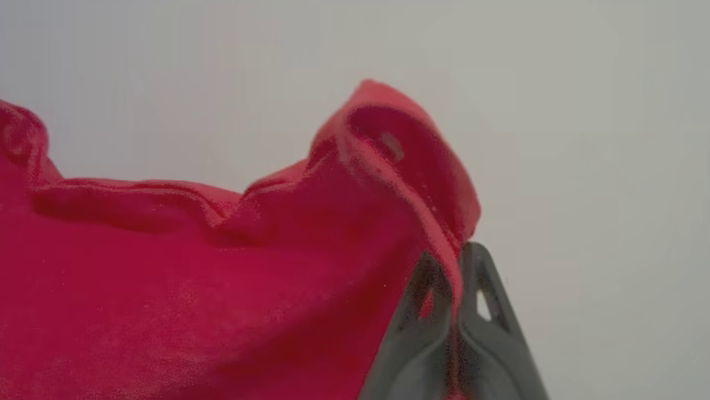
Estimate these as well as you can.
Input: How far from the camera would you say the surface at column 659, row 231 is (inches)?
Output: 13.2 inches
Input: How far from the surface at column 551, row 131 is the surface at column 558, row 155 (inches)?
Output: 0.8 inches
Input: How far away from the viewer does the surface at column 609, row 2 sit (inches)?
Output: 13.0 inches
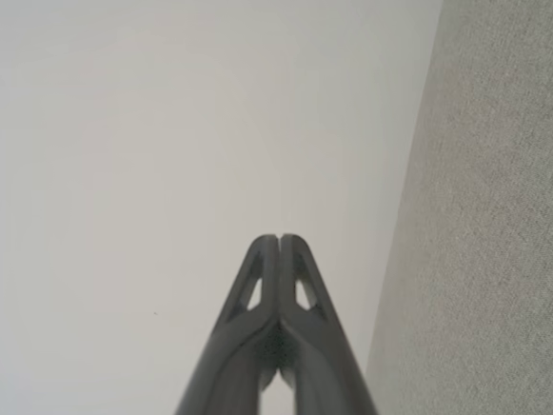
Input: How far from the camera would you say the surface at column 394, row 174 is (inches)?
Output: 26.1 inches
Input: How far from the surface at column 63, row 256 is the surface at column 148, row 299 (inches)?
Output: 5.5 inches
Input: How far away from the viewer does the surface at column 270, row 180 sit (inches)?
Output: 26.1 inches
